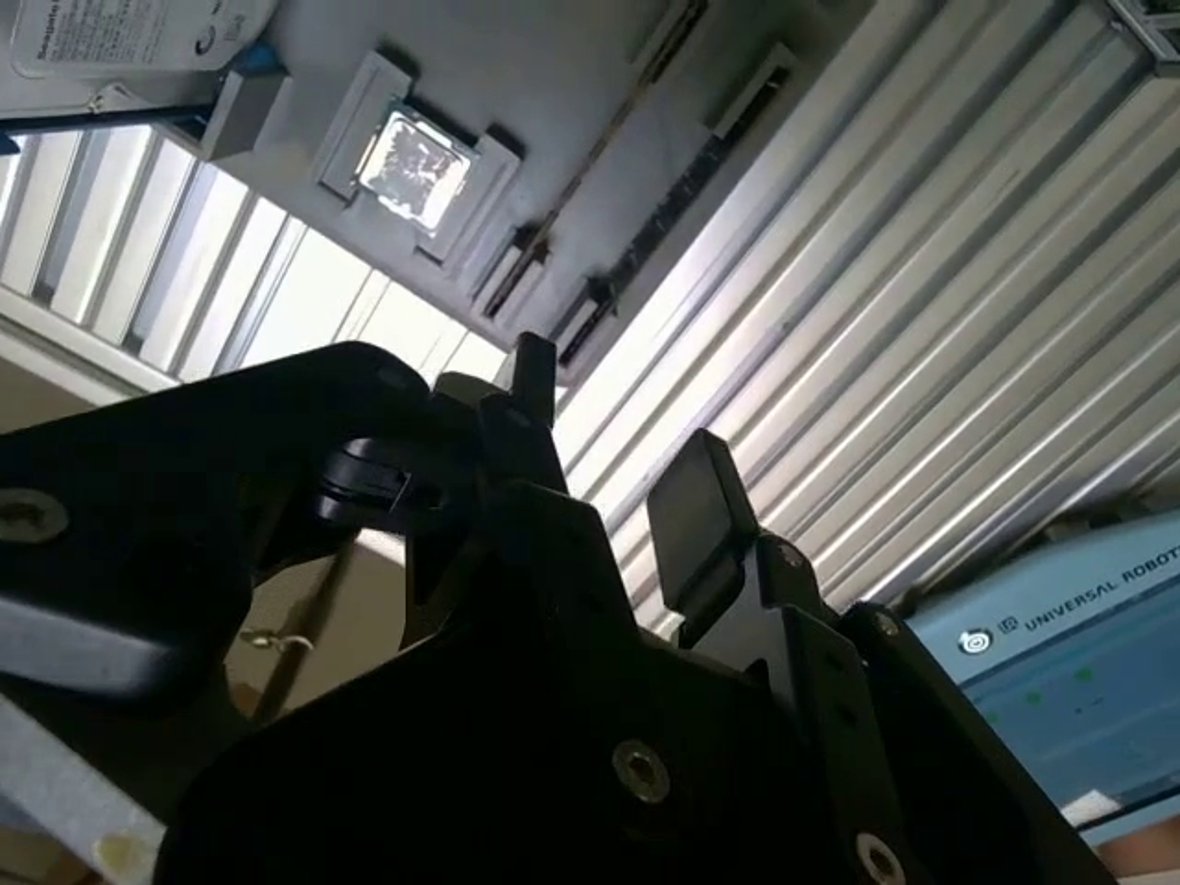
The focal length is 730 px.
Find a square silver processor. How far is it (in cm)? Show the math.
Location: (415, 166)
Endpoints: (373, 143), (457, 196)
Span in the image = √((457 − 373)² + (196 − 143)²) = 99 px
Actual span ≈ 3.6 cm
Depth = focal length × actual span / span in the image = 730 × 3.6 / 99 = 26.5 cm
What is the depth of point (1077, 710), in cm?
39.2
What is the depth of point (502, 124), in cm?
27.4
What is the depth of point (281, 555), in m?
0.090
